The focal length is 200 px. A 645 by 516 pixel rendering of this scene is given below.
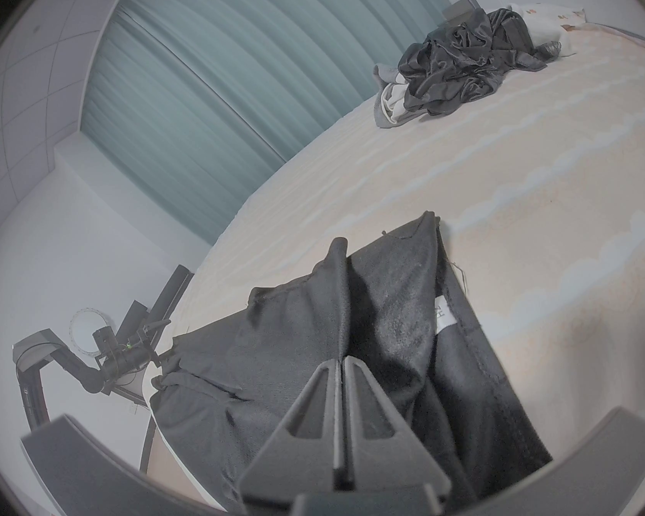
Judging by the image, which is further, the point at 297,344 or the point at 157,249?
the point at 157,249

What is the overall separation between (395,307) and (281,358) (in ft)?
0.31

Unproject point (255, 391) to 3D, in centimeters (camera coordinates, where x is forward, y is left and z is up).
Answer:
(14.4, 5.8, -11.1)

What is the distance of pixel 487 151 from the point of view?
134 mm

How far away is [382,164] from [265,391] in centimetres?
29.6

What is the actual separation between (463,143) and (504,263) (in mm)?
155

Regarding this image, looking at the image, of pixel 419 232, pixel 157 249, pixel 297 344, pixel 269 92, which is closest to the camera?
pixel 419 232

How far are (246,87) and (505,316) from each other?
1827 mm

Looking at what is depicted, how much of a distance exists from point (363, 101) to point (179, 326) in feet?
5.47

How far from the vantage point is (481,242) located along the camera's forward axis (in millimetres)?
102

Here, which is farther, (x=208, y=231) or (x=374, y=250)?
(x=208, y=231)

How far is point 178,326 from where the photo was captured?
1.943 ft

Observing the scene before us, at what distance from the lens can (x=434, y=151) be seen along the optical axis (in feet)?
0.63

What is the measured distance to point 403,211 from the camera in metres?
0.17

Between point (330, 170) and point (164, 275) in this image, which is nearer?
point (330, 170)

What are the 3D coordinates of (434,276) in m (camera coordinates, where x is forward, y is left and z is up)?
(0.099, -0.061, -0.010)

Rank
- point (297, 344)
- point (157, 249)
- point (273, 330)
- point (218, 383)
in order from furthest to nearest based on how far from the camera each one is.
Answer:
point (157, 249)
point (218, 383)
point (273, 330)
point (297, 344)

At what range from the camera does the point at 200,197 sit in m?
1.96

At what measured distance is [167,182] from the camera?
180.0 centimetres

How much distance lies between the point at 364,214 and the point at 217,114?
5.997ft

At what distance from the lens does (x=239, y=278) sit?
0.39 meters

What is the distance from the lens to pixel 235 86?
1156 mm

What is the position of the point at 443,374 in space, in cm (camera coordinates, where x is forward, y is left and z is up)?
(7.4, -5.5, -5.4)
